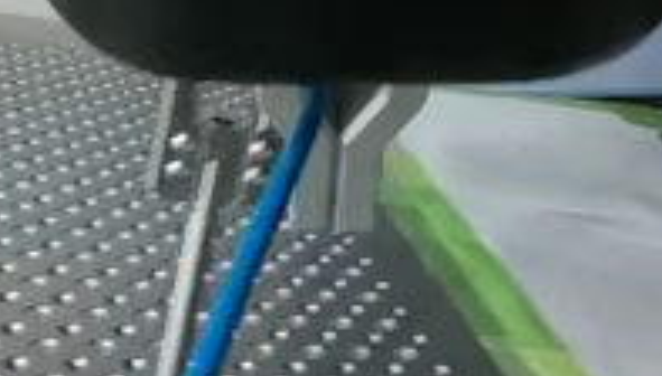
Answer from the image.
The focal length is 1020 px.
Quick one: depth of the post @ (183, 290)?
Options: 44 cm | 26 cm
26 cm
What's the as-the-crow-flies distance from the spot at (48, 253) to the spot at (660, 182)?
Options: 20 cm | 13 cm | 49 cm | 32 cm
49 cm
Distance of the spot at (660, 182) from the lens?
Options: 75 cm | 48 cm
75 cm
